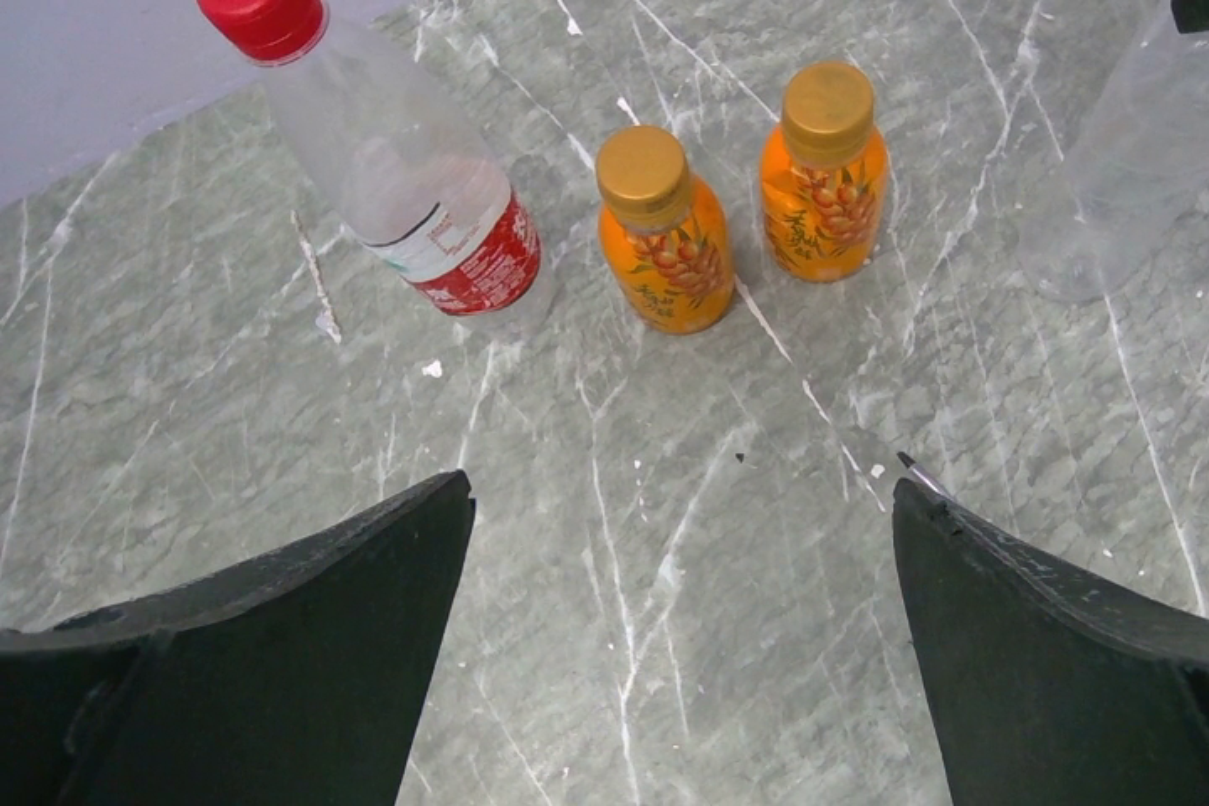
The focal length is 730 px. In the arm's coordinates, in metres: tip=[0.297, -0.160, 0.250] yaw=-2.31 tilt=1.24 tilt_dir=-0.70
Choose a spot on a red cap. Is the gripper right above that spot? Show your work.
Red cap: at (264, 34)
Spot straight below the gripper: (739, 598)
Offset right in the image ≈ -0.134 m
Offset up in the image ≈ 0.146 m
Image right, in the arm's axes = (cos(yaw), sin(yaw)) = (cos(-2.31), sin(-2.31)) = (-0.674, -0.739)
Image up, in the arm's axes = (-sin(yaw), cos(yaw)) = (0.739, -0.674)
Move = offset right × image right + offset up × image up = -0.134 × (-0.674, -0.739) + 0.146 × (0.739, -0.674) = (0.198, 0.001) m
Goal = tip + move = (0.297, -0.160) + (0.198, 0.001) = (0.495, -0.159) m
Distance to move = √(0.198² + 0.001²) = 0.198 m
Lined up (within 0.02 m)? 0.198 ≥ 0.02, so no
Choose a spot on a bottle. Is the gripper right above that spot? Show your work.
Bottle: at (823, 155)
Spot straight below the gripper: (739, 598)
Offset right in the image ≈ 0.042 m
Offset up in the image ≈ 0.179 m
Image right, in the arm's axes = (cos(yaw), sin(yaw)) = (cos(-2.31), sin(-2.31)) = (-0.674, -0.739)
Image up, in the arm's axes = (-sin(yaw), cos(yaw)) = (0.739, -0.674)
Move = offset right × image right + offset up × image up = 0.042 × (-0.674, -0.739) + 0.179 × (0.739, -0.674) = (0.104, -0.152) m
Goal = tip + move = (0.297, -0.160) + (0.104, -0.152) = (0.401, -0.312) m
Distance to move = √(0.104² + (-0.152)²) = 0.184 m
Lined up (within 0.02 m)? 0.184 ≥ 0.02, so no
